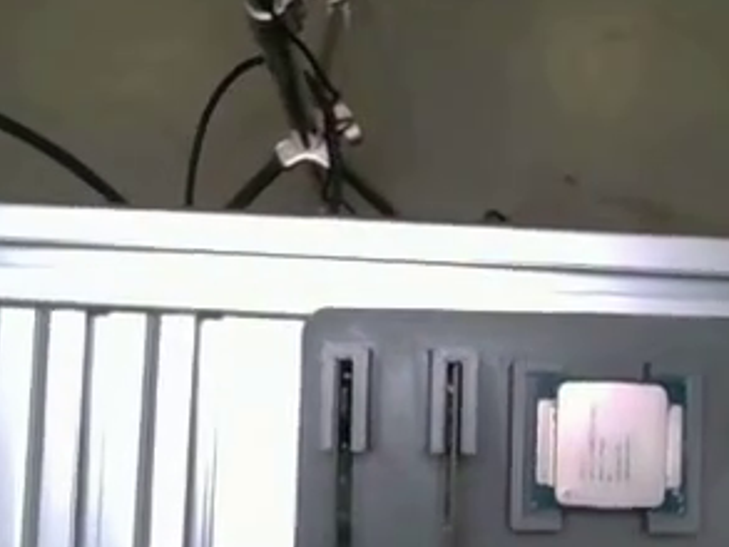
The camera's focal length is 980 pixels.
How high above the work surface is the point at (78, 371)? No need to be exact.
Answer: 0 inches
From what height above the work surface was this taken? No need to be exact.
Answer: 14 inches
